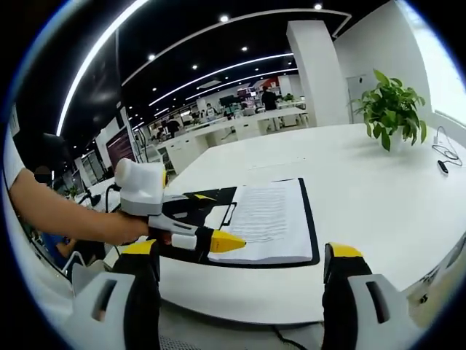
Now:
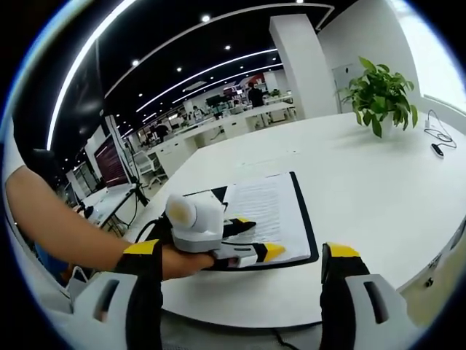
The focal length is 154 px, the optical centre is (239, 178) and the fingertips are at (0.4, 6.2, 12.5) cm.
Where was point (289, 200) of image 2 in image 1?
[296, 204]
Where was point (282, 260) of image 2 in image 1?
[285, 261]
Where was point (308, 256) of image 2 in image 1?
[310, 258]
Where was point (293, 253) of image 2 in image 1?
[296, 254]
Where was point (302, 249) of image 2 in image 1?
[304, 251]
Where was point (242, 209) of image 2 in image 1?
[250, 209]
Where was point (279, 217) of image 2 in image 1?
[285, 220]
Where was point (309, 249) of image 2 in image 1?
[311, 252]
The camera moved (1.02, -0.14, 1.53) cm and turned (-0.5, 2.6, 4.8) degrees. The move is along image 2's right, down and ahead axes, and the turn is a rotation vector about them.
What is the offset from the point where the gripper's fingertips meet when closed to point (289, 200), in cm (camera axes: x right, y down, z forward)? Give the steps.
In image 1: (296, 204)
Lens distortion: small
Corrected for the turn = (296, 204) rotated by (0.5, -2.6, -4.8) degrees = (290, 198)
Disparity in y = 198 − 200 = -2 px, too small to triangulate
Depth by eye ≈ 36.4 cm
Right of the camera ≈ 12.4 cm
Down from the camera ≈ 5.3 cm
Offset = (right, down, depth) − fingertips = (12.4, 5.3, 36.4) − (0.4, 6.2, 12.5) = (12.0, -0.9, 23.9) cm
Would closing now pinch that exact spot? no
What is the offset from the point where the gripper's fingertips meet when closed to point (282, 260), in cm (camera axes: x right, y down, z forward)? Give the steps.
In image 1: (285, 261)
Lens distortion: too large to triangulate
Depth by eye ≈ 23.4 cm
Right of the camera ≈ 7.6 cm
Down from the camera ≈ 14.3 cm
Offset = (right, down, depth) − fingertips = (7.6, 14.3, 23.4) − (0.4, 6.2, 12.5) = (7.2, 8.1, 10.9) cm
Would closing now pinch that exact spot? no
